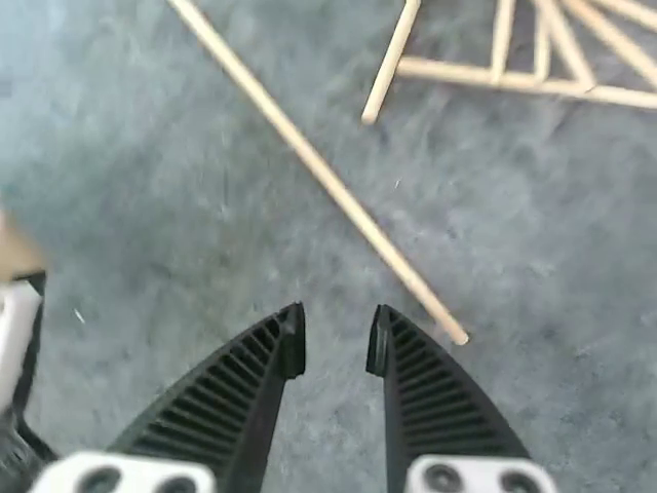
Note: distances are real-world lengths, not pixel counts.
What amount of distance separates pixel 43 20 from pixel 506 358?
235mm

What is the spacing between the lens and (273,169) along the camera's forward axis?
18.8cm

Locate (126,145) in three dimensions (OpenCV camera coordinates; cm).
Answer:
(-8.6, -4.1, 18.9)

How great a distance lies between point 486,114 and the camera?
188 mm

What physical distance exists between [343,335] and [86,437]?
113 millimetres

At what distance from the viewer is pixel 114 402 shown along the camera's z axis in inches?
7.45

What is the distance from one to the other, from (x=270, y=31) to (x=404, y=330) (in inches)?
5.39

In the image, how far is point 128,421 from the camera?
0.624ft

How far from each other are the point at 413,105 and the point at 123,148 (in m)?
0.119

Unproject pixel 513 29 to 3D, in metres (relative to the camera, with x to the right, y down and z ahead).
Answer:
(0.071, -0.088, 0.188)

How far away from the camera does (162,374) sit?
18.9cm

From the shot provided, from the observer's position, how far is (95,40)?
0.624 feet

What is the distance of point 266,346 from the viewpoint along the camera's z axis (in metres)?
0.114

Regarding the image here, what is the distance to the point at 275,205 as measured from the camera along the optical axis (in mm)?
188

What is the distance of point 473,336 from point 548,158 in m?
0.078

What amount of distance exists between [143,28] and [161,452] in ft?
0.570

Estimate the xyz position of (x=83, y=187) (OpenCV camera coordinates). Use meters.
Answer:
(-0.104, -0.024, 0.189)

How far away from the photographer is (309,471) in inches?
7.42
